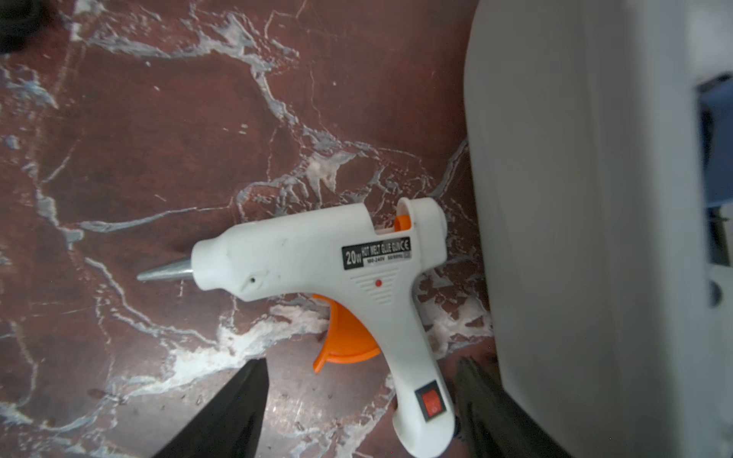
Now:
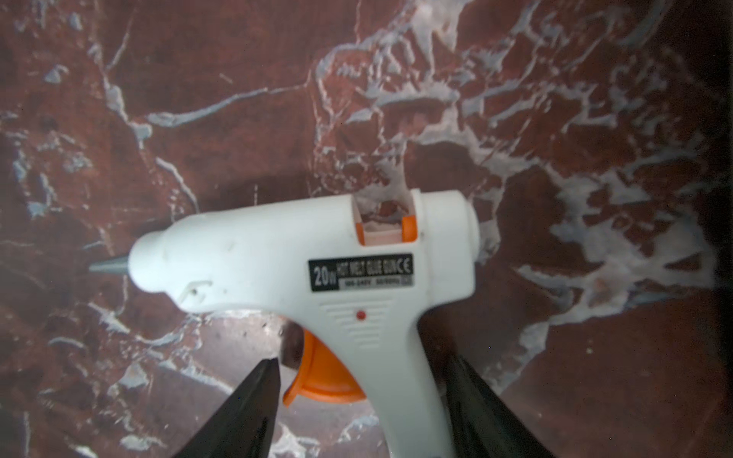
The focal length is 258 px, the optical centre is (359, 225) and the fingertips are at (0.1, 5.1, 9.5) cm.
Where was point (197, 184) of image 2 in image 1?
[126, 279]
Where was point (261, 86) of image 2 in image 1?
[191, 205]
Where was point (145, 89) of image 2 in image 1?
[80, 201]
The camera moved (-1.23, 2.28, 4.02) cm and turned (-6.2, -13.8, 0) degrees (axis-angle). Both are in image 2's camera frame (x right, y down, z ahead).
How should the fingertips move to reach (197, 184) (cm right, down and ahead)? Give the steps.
In image 1: (126, 279)
Lens distortion: small, but non-square pixels can throw off triangulation
Depth by eye ≈ 9.6 cm
Right of the camera = (x - centre x) · depth / focal length = (197 - 359) · 9.6 / 258 = -6.0 cm
Down from the camera = (y - centre y) · depth / focal length = (184 - 225) · 9.6 / 258 = -1.5 cm
Offset = (right, down, depth) - fingertips = (-6.0, -1.5, 9.6) - (0.1, 5.1, 9.5) = (-6.1, -6.6, 0.1) cm
Between the fingers? no
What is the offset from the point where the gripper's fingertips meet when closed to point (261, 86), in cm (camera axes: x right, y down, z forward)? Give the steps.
In image 1: (191, 205)
Lens distortion: small
Without the rotation = (191, 205) rotated by (6.2, 13.8, 0) degrees = (267, 180)
Parallax in y = 180 - 86 = 94 px
Pixels from centre = 180 - 225 = -45 px
Depth = (focal length · move down - pixels from centre · move ahead) / parallax = (258 · 2.28 - (-45) · 4.02) / 94 = (588.24 - (-180.9)) / 94 = 769.14 / 94 = 8.2 cm
Right of the camera ≈ -3.1 cm
Down from the camera ≈ -4.1 cm
Offset = (right, down, depth) - fingertips = (-3.1, -4.1, 8.2) - (0.1, 5.1, 9.5) = (-3.2, -9.2, -1.3) cm
Between the fingers? no
